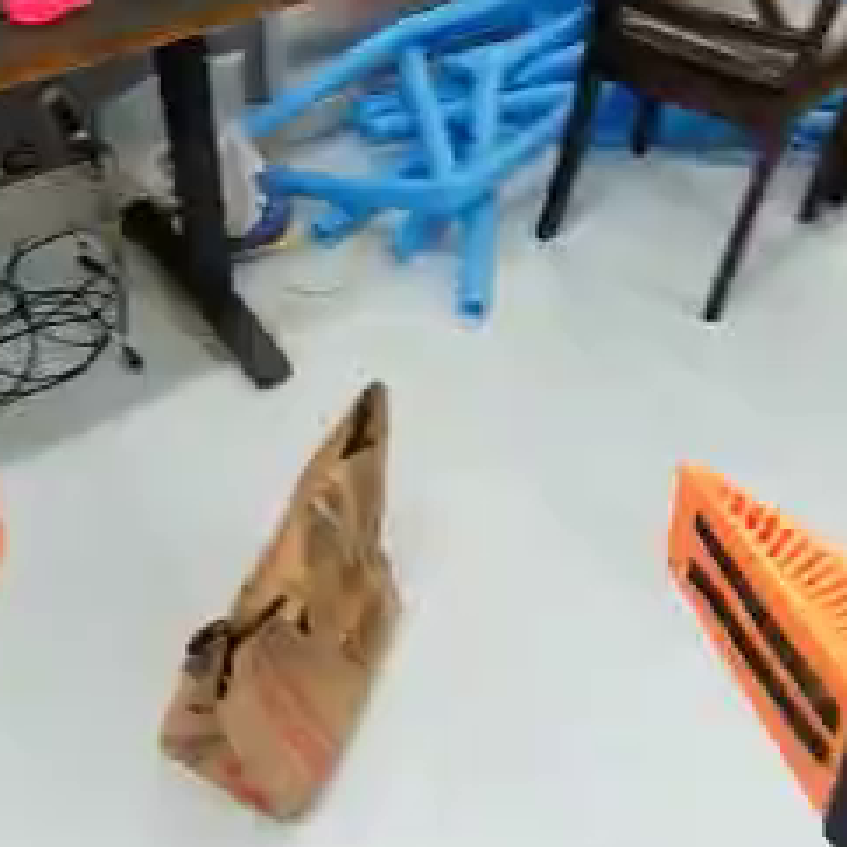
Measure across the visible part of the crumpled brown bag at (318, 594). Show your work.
Actual size: about 39.6 cm
Edges: (222, 788), (388, 457)
Size in pixels = sqrt((388 - 222)^2 + (788 - 457)^2) = 370 px
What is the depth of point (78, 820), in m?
0.89
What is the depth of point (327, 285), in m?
1.55
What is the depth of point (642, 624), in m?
1.06
